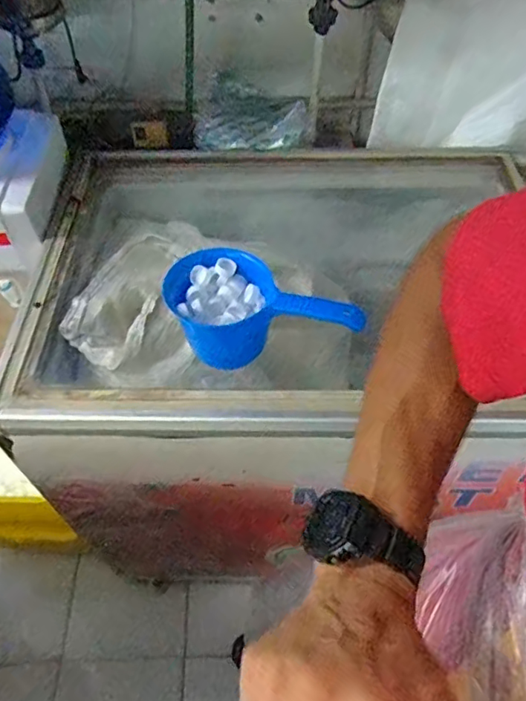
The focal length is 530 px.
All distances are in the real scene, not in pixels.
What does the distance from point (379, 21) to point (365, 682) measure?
1223 mm

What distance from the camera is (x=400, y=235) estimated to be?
1252mm

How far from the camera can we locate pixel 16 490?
50.51 inches

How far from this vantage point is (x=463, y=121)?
123.7 cm

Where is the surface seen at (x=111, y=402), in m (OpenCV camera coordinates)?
(-0.217, 0.075, 0.761)

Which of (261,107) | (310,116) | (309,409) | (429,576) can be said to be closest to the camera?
(429,576)

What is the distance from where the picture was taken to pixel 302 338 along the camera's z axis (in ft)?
3.559

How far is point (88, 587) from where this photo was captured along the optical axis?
140.5 cm

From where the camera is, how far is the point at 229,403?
0.751 meters

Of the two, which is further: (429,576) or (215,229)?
(215,229)

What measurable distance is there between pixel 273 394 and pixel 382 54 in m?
0.854

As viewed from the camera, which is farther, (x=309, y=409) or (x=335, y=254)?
(x=335, y=254)

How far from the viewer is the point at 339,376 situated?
1.105 metres

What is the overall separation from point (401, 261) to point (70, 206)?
2.492ft

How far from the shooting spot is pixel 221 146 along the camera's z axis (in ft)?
3.696

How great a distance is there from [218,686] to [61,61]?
1.496m

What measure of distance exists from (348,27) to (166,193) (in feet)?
1.714

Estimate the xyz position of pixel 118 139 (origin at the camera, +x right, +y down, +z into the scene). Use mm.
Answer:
(-354, -515, 1300)

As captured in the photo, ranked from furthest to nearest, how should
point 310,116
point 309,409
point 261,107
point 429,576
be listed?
point 261,107 > point 310,116 > point 309,409 > point 429,576

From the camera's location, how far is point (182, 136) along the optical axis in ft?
4.174

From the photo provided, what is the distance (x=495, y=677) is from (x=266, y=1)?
1.256m

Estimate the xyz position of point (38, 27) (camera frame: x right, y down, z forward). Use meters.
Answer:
(-0.461, -0.662, 1.089)

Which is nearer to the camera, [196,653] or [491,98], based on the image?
[491,98]
